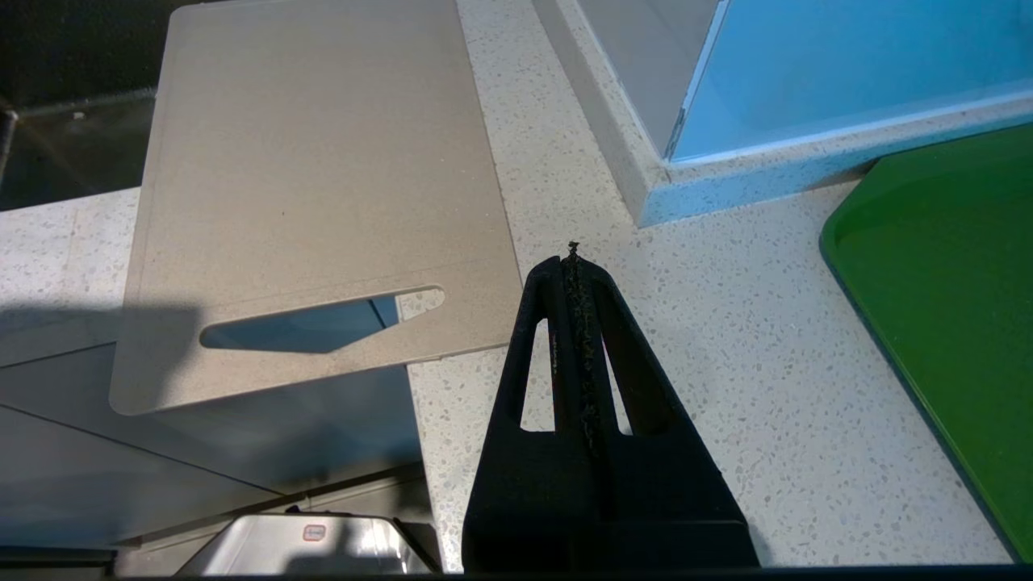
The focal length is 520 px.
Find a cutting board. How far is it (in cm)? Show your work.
Position in the image: (320, 200)
Opposite edges: (138, 214), (489, 149)
Size in pixels = sqrt((489 - 138)^2 + (214 - 149)^2) = 357 px
Physical size ≈ 25.2 cm
Distance = focal length * physical size / size in pixels = 520 * 25.2 / 357 = 36.7 cm
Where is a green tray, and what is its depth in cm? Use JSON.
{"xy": [926, 235], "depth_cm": 35.6}
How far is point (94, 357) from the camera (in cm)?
39.2
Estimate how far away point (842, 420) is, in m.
0.299
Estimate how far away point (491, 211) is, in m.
0.365
